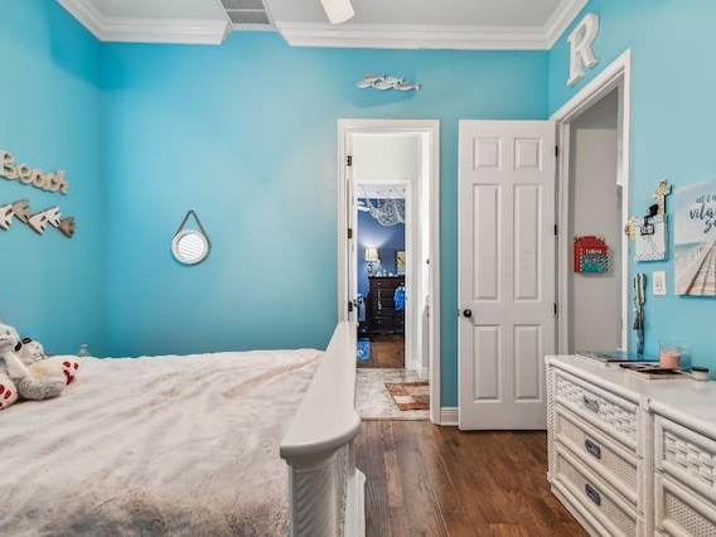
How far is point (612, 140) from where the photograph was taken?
9.26 ft

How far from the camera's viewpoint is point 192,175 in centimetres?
291

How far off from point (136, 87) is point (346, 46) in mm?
1547

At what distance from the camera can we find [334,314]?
2.93 meters

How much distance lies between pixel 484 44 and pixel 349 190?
1.48 meters

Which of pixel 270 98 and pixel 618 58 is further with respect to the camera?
pixel 270 98

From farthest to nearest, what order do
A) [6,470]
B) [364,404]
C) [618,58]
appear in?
1. [364,404]
2. [618,58]
3. [6,470]

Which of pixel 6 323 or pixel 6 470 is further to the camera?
pixel 6 323

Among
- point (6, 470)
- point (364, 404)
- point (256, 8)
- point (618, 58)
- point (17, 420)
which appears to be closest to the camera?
point (6, 470)

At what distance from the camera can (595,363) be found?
182 cm

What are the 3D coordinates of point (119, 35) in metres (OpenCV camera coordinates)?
(-1.71, -1.67, 2.88)

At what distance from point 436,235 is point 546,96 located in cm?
134

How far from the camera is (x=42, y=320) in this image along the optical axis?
2407 millimetres

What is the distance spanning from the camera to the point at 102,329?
2910 millimetres

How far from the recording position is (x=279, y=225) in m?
2.92

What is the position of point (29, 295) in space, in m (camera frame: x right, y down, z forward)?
(-1.88, 0.16, 2.32)

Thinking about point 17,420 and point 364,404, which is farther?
point 364,404

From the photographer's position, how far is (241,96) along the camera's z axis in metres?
2.90

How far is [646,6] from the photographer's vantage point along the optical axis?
6.01 feet

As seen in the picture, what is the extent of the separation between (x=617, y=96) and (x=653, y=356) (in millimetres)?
1991

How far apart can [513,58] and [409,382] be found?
3.09m

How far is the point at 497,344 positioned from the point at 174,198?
2582 mm

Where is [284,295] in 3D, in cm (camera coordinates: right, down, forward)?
(-55, 20, 294)
